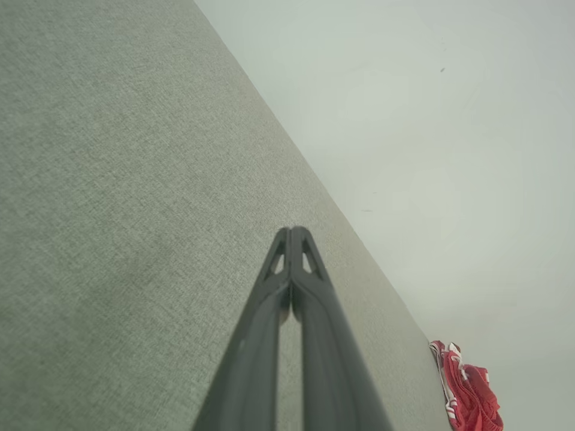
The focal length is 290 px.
| point (x=402, y=242) behind the garment at (x=469, y=389) (depth) | 20.3 centimetres. |
| point (x=510, y=296) depth estimate | 73.6 centimetres. |
| depth of point (x=153, y=395) | 13.5 centimetres. |
| point (x=243, y=117) depth | 35.2 centimetres. |
| point (x=334, y=229) camera depth | 42.3 centimetres. |
| depth at point (x=435, y=241) | 69.8 centimetres. |
| sensor-to-point (x=18, y=141) distance | 13.5 centimetres. |
| point (x=402, y=242) to the garment at (x=469, y=389) straight line | 33.2 centimetres. |
